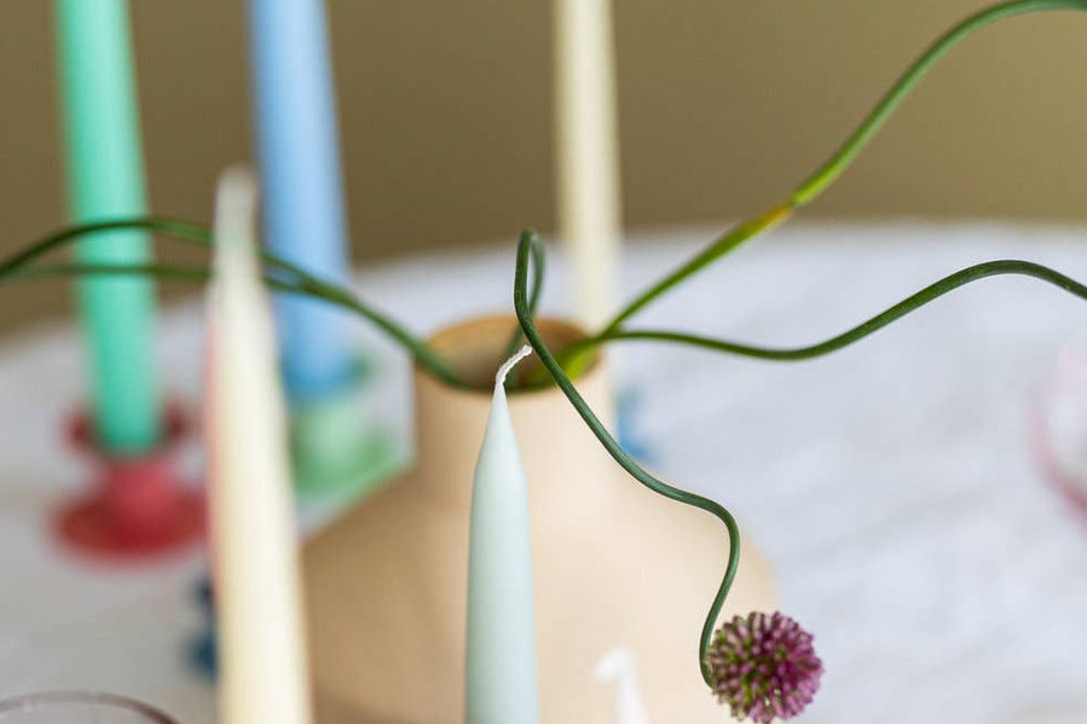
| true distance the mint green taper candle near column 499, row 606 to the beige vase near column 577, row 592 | 83 mm. |
